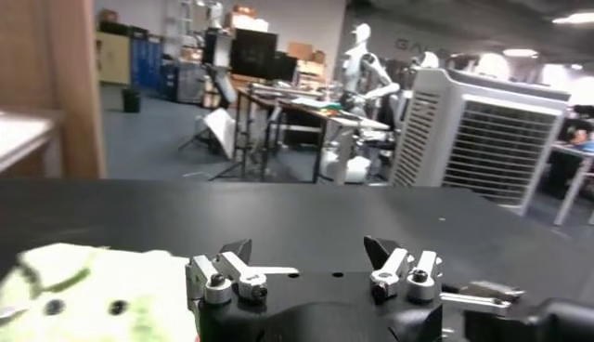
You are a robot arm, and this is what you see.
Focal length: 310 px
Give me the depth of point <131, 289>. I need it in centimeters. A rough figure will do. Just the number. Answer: 28
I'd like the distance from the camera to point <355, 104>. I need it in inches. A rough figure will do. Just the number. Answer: 106
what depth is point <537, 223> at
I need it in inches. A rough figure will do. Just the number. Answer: 28
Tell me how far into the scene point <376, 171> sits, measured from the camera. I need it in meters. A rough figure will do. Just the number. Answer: 3.52
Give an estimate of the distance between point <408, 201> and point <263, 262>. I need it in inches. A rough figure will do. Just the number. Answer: 17
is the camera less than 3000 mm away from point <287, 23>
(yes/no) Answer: No.
